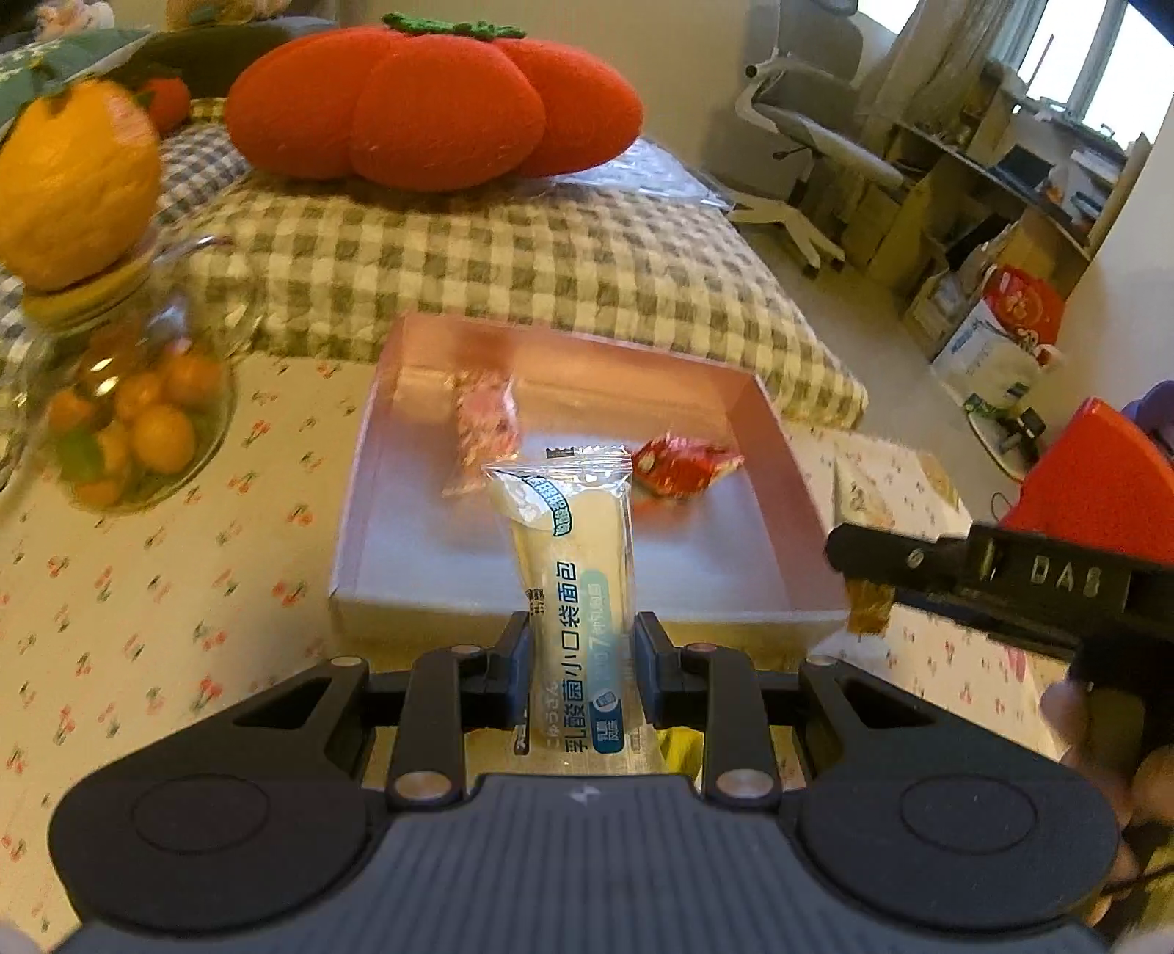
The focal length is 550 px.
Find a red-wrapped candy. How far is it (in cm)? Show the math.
Pixel: (683, 463)
Edges: (677, 498), (690, 439)
Apparent span = √((690 - 677)² + (498 - 439)²) = 60 px
Actual span ≈ 3.2 cm
Distance from the camera = focal length · actual span / apparent span = 550 · 3.2 / 60 = 29.3 cm
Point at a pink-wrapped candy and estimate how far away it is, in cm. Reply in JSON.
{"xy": [481, 426], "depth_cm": 25.8}
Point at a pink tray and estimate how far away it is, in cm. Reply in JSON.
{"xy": [766, 477], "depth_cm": 31.1}
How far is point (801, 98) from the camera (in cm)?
121.1
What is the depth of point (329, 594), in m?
0.169
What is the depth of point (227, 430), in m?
0.246
